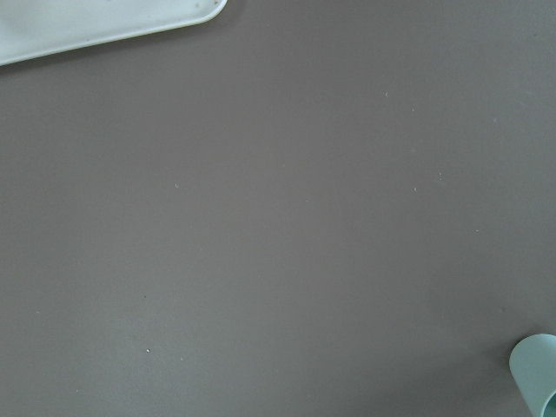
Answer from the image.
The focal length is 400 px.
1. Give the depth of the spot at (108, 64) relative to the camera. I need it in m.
I'd say 0.372 meters.
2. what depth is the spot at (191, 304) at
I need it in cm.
Estimated at 41.2 centimeters.
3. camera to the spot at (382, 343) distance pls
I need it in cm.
Depth: 39.9 centimeters.
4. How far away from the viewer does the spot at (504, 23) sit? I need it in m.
Around 0.332 meters.
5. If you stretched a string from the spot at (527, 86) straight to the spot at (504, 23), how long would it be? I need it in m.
Best guess: 0.056 meters.
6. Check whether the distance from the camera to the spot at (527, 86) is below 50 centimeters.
yep
